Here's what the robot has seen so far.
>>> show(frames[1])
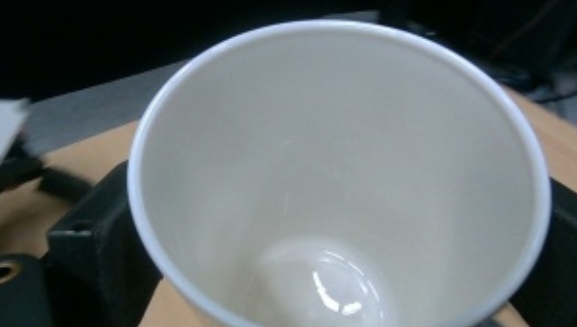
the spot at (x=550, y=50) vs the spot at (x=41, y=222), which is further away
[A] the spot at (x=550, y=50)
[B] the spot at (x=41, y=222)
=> A
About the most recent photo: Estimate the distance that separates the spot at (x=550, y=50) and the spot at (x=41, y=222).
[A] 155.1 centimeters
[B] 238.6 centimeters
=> A
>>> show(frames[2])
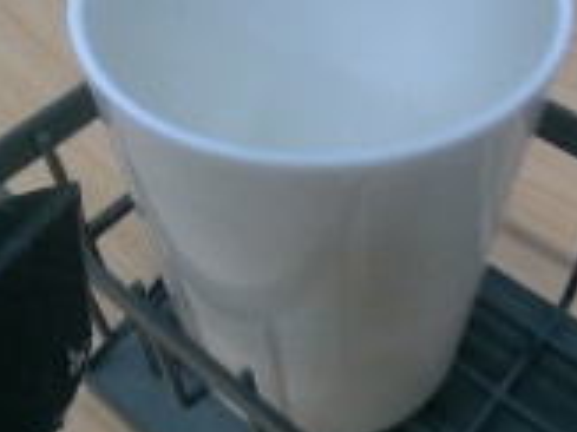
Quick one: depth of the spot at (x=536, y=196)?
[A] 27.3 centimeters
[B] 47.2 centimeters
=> A
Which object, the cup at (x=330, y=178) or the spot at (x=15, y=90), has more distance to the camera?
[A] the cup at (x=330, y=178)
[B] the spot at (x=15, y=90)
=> B
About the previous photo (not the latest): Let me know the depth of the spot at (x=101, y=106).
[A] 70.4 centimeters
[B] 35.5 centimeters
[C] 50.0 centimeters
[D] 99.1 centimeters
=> D
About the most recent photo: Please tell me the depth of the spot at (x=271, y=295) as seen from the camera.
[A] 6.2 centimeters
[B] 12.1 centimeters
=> B
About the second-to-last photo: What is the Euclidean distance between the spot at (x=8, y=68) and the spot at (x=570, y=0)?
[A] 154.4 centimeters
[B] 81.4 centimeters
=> A
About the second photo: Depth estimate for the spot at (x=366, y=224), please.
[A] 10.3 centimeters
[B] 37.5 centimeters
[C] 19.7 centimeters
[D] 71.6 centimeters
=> A
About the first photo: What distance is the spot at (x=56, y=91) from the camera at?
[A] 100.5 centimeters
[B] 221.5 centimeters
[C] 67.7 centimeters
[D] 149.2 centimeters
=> A
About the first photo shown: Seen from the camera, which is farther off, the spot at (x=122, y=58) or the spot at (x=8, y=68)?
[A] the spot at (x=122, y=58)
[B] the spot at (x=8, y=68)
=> A
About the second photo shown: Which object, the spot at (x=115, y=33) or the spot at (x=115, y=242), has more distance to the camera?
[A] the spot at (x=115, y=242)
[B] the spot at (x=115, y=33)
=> A
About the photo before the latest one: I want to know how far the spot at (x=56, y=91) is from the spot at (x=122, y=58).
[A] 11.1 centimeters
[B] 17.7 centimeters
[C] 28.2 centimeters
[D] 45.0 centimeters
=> B
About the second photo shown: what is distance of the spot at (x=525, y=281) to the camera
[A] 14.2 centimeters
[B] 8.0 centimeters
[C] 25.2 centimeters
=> C
